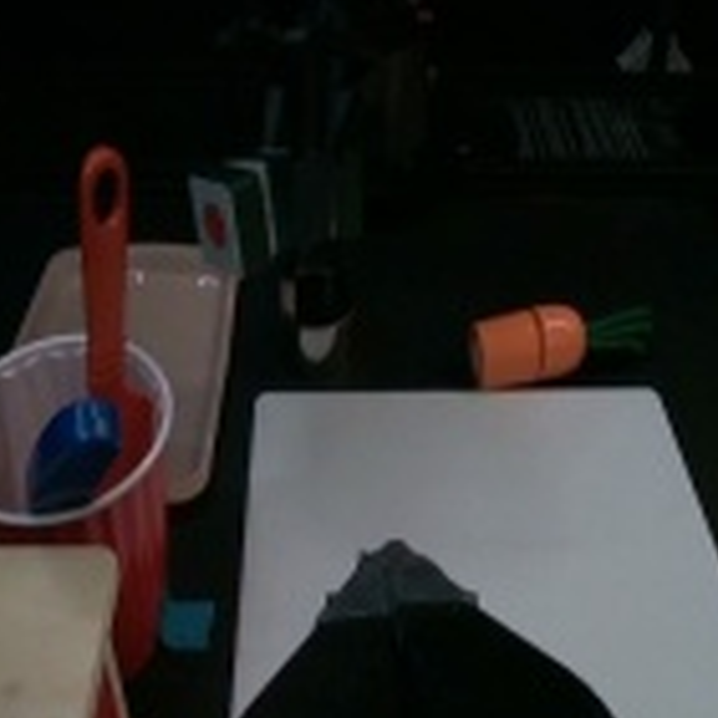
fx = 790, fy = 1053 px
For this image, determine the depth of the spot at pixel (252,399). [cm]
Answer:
Around 48.3 centimeters
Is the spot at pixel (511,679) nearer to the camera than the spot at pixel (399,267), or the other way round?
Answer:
The spot at pixel (511,679)
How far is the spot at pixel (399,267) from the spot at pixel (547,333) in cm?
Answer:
Around 14.0 centimeters
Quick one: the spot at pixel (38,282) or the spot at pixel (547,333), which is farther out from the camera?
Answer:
The spot at pixel (38,282)
